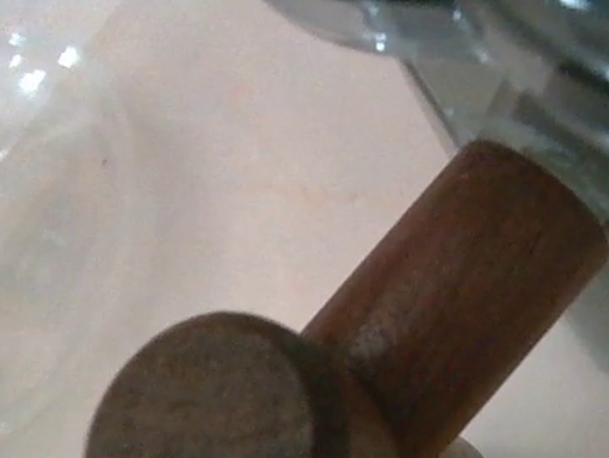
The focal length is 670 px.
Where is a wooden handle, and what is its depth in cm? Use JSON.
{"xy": [497, 247], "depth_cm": 5.3}
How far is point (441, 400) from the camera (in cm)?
5.3
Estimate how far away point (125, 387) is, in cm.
4.5
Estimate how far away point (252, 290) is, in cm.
15.8
